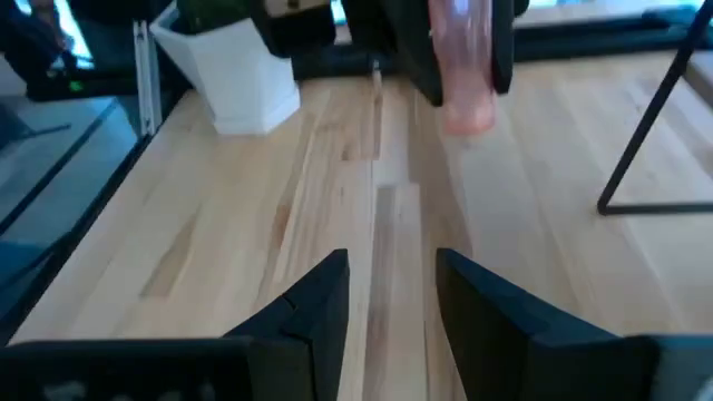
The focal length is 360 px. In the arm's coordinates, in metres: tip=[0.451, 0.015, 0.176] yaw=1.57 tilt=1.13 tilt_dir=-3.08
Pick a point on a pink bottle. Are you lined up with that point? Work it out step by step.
Pink bottle: pixel (461, 20)
Where the gripper would land if it went straight down: below the picture
Offset right in the picture: about 0.031 m
Offset up in the picture: about 0.079 m
Picture right, in the arm's axes = (cos(yaw), sin(yaw)) = (cos(1.57), sin(1.57)) = (0.001, 1.000)
Picture up, in the arm's axes = (-sin(yaw), cos(yaw)) = (-1.000, 0.001)
Move = offset right * picture right + offset up * picture up = 0.031 * (0.001, 1.000) + 0.079 * (-1.000, 0.001) = (-0.079, 0.031) m
Goal = tip + move = (0.451, 0.015) + (-0.079, 0.031) = (0.372, 0.046) m
Distance to move = sqrt((-0.079)^2 + 0.031^2) = 0.085 m
Lined up (within 0.02 m)? 0.085 >= 0.02, so no
